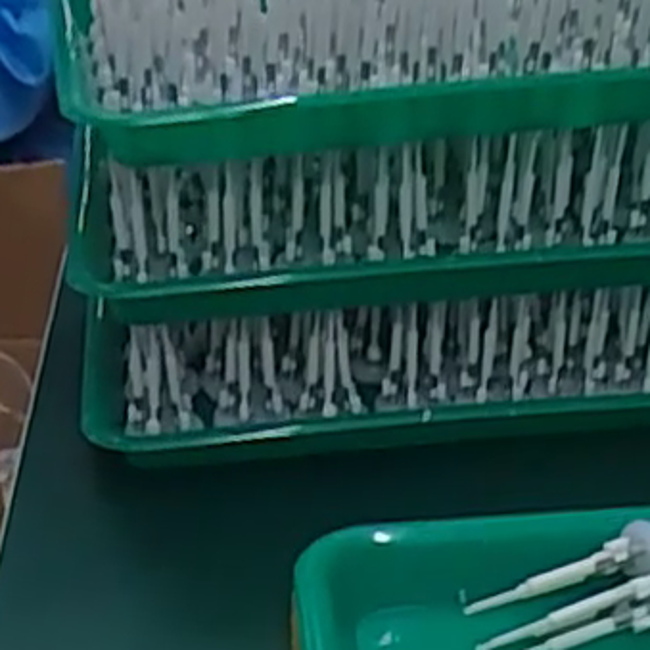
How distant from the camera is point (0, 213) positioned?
3.606 feet

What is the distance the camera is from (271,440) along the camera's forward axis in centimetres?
56.6

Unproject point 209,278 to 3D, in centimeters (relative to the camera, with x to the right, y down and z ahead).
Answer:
(-5.0, -2.0, 53.3)

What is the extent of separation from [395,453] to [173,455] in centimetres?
11.0

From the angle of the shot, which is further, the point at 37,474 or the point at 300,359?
the point at 300,359

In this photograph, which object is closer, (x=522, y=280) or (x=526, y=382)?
(x=522, y=280)

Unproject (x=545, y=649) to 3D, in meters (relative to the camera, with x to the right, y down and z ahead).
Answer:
(0.076, 0.112, 0.411)

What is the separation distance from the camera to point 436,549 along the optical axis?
438 millimetres

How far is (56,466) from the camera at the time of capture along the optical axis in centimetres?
55.9

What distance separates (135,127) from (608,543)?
0.240m

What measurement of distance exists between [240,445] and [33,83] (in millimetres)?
707

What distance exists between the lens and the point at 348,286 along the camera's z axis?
544mm

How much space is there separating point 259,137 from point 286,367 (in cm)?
16.3

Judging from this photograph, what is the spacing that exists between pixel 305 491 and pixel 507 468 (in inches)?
4.28

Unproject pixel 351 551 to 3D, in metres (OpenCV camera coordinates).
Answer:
(0.010, 0.083, 0.437)

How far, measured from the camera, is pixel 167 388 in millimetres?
587

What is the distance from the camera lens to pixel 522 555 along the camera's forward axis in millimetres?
432

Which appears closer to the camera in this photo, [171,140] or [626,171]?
[171,140]

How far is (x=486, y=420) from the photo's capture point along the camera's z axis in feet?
1.912

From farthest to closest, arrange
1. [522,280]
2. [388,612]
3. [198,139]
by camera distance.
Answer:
[522,280], [198,139], [388,612]

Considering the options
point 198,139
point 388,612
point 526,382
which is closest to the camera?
point 388,612

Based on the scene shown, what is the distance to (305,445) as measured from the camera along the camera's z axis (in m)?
0.573

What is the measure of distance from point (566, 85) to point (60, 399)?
275mm
